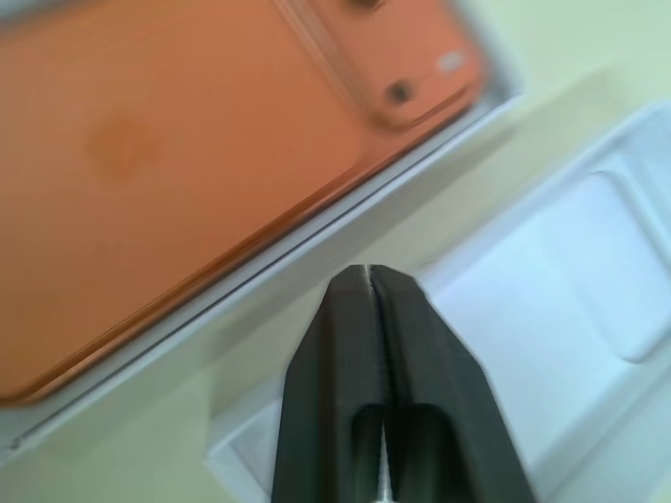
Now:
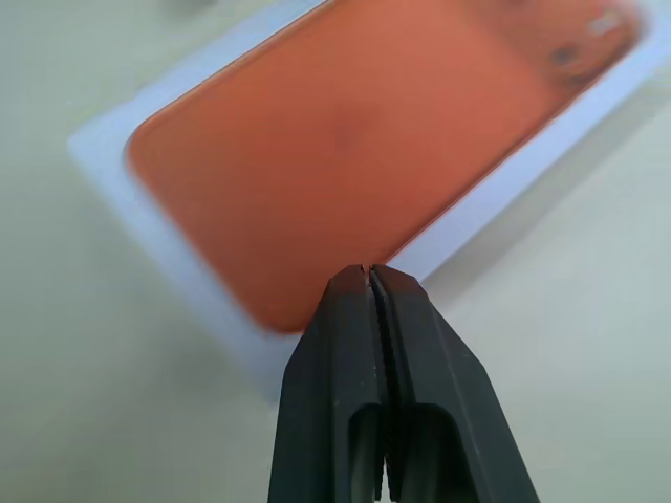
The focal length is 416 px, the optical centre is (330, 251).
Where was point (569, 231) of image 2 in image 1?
hidden
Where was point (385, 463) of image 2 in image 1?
on the gripper
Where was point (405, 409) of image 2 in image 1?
on the gripper
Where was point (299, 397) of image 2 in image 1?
on the gripper
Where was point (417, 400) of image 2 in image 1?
on the gripper
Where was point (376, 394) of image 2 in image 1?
on the gripper
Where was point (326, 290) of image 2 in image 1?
on the gripper
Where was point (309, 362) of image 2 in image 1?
on the gripper
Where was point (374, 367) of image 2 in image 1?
on the gripper
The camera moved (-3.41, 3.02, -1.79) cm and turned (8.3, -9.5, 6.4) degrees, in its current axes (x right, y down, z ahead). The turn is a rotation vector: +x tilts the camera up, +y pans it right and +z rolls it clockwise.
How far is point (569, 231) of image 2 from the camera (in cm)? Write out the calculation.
Match in image 1: hidden, so can't triangulate
Depth ≈ 13.6 cm
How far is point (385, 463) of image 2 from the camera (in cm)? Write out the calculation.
Match in image 1: it moves with the camera, so can't triangulate
Depth ≈ 6.5 cm
